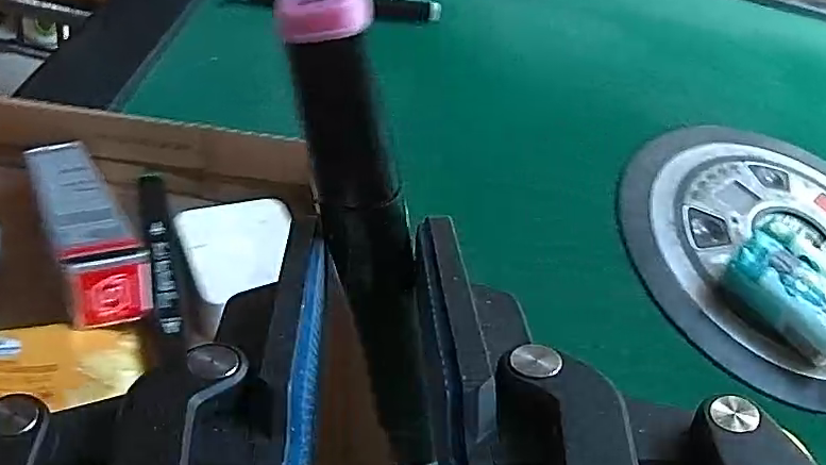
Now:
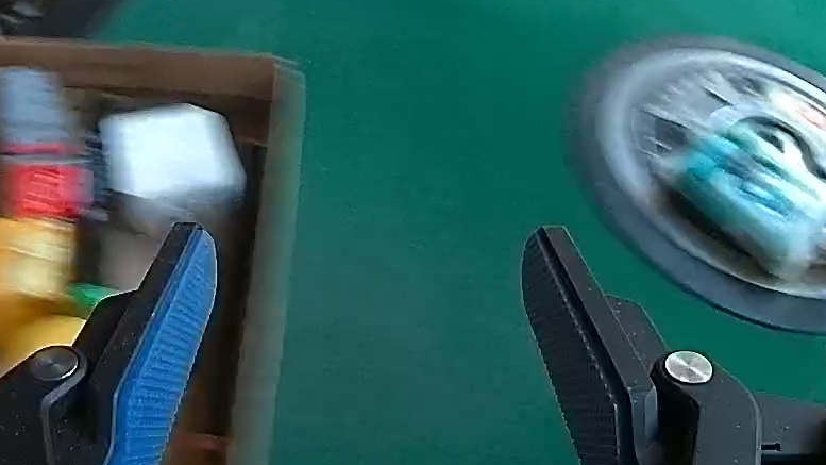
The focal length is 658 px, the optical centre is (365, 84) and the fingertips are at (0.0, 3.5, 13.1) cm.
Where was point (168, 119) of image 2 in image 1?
[239, 215]
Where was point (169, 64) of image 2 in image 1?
[228, 146]
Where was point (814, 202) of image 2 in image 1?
out of view
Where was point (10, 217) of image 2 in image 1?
[71, 323]
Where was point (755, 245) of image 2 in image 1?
[798, 337]
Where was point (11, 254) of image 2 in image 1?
[75, 376]
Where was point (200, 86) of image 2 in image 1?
[262, 173]
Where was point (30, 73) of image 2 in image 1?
[75, 151]
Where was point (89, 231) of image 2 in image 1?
[160, 345]
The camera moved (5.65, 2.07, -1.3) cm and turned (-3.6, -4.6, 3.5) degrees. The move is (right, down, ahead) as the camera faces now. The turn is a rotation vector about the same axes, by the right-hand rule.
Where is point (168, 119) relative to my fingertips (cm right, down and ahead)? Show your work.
Same point in image 1: (239, 215)
Lens distortion: small
Without the rotation = (239, 215) rotated by (3.6, 4.6, -3.5) degrees = (301, 177)
Parallax in x = 301 - 168 = 133 px
Pixels from centre = 301 - 365 = -64 px
Depth = (focal length * move right - pixels from centre * move ahead) / parallax = (658 * 5.65 - (-64) * (-1.3)) / 133 = (3717.7 - 83.2) / 133 = 3634.5 / 133 = 27.3 cm
Right of the camera ~ -8.5 cm
Down from the camera ~ 1.5 cm
Offset = (right, down, depth) - fingertips = (-8.5, 1.5, 27.3) - (0.0, 3.5, 13.1) = (-8.5, -2.0, 14.2) cm
Would closing now pinch that exact spot? no
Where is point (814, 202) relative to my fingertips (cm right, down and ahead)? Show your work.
Same point in image 1: out of view, so can't triangulate
Estimated depth ~ 24.6 cm
Right of the camera ~ 20.6 cm
Down from the camera ~ 5.4 cm
Offset = (right, down, depth) - fingertips = (20.6, 5.4, 24.6) - (0.0, 3.5, 13.1) = (20.6, 1.9, 11.5) cm
Would closing now pinch that exact spot? no
